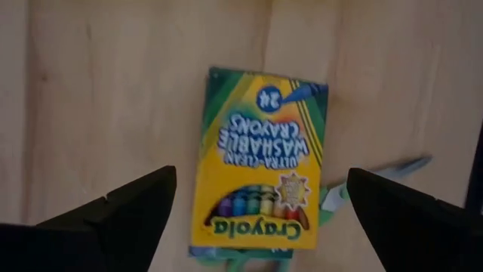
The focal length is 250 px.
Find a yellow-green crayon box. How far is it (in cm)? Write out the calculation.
Pixel: (255, 208)
Opposite edges: (253, 247), (266, 74)
Size in the image = √((266 − 253)² + (247 − 74)²) = 173 px
Actual size ≈ 10.6 cm
Depth = focal length × actual size ÷ size in the image = 250 × 10.6 ÷ 173 = 15.3 cm
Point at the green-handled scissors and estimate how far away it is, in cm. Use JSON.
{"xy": [334, 195], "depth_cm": 20.2}
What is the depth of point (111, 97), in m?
0.158
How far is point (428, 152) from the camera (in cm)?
22.0
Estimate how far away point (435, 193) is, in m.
0.228
